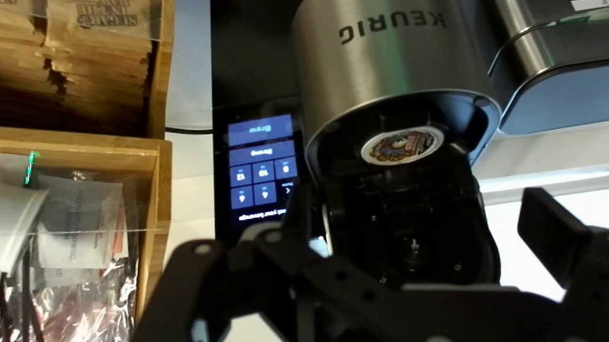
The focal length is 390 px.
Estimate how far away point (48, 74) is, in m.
0.293
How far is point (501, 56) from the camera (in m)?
0.380
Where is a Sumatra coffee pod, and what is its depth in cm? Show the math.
Location: (398, 147)
Edges: (361, 154), (443, 139)
Size in pixels = sqrt((443 - 361)^2 + (154 - 139)^2) = 83 px
Physical size ≈ 5.0 cm
Distance from the camera = focal length * physical size / size in pixels = 390 * 5.0 / 83 = 23.5 cm
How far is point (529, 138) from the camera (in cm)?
105.7
